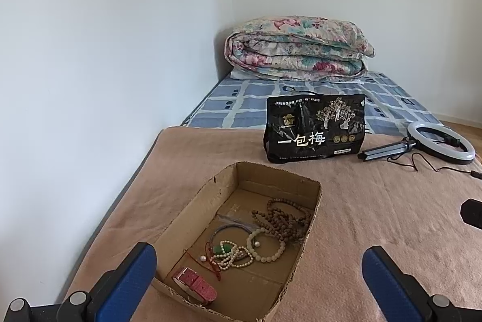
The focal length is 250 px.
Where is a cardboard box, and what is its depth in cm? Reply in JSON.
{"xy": [250, 293], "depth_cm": 30.1}
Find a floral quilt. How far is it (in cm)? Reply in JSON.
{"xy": [299, 48], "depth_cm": 108.6}
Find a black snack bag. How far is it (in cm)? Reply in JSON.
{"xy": [308, 124], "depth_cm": 53.0}
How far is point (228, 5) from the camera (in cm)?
126.6
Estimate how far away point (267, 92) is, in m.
1.003
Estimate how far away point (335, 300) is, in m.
0.292
